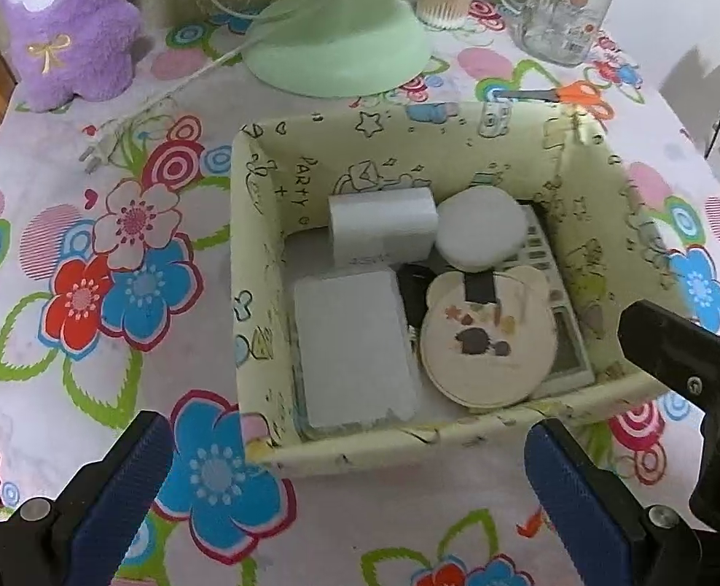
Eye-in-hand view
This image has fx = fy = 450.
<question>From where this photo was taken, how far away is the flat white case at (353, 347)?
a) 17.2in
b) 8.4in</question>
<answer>b)</answer>
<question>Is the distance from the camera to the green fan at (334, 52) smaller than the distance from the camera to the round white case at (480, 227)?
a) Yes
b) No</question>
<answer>b)</answer>
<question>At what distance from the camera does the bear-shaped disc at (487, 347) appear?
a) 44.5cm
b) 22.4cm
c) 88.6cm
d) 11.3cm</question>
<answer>b)</answer>
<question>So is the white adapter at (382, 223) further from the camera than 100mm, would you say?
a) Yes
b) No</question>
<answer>a)</answer>
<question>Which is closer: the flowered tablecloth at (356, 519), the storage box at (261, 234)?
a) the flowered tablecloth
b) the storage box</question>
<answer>b)</answer>
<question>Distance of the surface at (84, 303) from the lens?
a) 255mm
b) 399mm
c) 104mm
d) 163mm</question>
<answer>a)</answer>
